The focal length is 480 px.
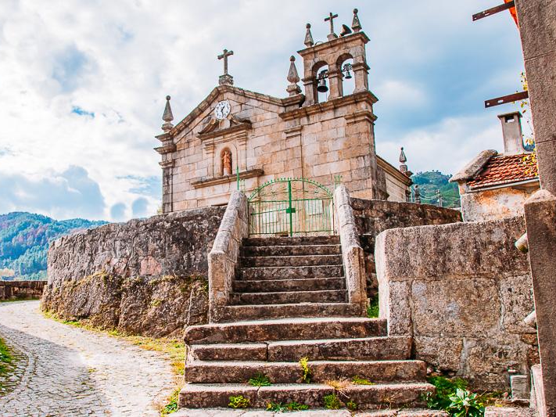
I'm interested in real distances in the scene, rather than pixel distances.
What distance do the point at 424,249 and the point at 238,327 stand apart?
2.11 meters

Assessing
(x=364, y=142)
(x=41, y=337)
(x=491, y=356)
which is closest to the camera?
(x=491, y=356)

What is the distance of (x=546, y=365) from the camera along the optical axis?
2709 mm

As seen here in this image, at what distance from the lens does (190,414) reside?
415cm

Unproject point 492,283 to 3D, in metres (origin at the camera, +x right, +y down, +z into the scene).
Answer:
(1.98, 0.69, 4.46)

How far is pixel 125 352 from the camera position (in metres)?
7.89

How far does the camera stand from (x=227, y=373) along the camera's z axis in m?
4.63

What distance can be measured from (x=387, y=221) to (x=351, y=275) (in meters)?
2.98

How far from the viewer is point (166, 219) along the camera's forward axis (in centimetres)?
935

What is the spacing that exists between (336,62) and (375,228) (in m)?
7.09

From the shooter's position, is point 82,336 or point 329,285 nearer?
point 329,285

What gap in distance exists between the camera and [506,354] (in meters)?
4.37

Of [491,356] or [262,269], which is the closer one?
[491,356]

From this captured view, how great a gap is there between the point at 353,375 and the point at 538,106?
112 inches

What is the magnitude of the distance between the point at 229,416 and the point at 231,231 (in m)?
3.23

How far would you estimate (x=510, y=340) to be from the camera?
14.4ft

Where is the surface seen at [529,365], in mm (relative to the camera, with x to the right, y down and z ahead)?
(2248, 1403, 4306)

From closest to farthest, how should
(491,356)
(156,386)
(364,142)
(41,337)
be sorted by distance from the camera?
(491,356) < (156,386) < (41,337) < (364,142)

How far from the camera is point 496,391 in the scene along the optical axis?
14.2 ft

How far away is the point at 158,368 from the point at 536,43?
599 centimetres

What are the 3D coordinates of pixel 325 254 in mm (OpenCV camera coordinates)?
(738, 714, 7459)

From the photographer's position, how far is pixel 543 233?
2.77 metres
